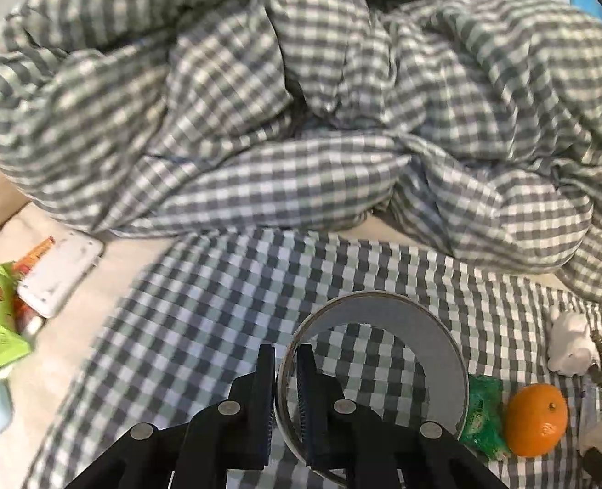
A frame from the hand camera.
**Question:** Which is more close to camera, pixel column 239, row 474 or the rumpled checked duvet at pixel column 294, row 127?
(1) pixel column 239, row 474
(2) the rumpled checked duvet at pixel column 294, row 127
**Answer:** 1

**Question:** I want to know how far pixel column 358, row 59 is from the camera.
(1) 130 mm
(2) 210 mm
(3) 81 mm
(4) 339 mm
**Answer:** 2

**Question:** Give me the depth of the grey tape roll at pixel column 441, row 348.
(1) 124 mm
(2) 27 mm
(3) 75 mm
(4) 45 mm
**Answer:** 1

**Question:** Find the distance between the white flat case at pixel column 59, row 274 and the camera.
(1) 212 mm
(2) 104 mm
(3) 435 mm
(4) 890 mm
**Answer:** 1

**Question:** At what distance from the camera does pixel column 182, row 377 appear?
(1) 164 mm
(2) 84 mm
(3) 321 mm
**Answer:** 1

